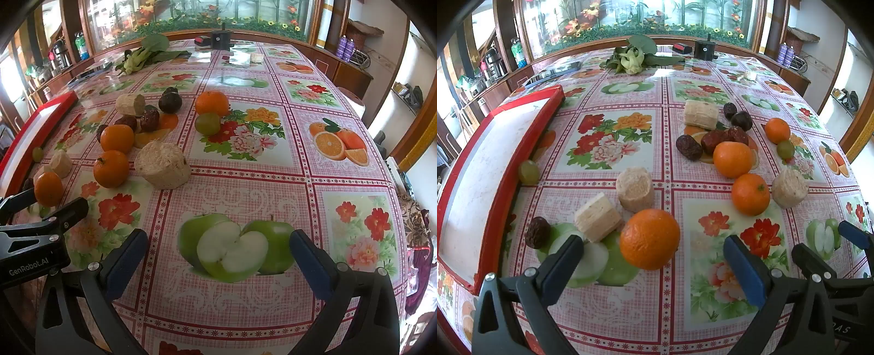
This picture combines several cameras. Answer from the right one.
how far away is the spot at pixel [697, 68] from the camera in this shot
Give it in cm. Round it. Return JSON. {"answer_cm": 30}
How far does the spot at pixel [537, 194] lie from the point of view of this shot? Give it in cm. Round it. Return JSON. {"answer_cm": 13}
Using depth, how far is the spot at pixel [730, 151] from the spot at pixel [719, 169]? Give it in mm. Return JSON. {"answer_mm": 18}
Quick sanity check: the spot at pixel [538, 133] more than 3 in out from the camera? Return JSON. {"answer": true}
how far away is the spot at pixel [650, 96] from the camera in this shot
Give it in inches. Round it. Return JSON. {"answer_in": 8}
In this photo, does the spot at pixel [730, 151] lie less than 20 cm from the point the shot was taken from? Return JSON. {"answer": true}
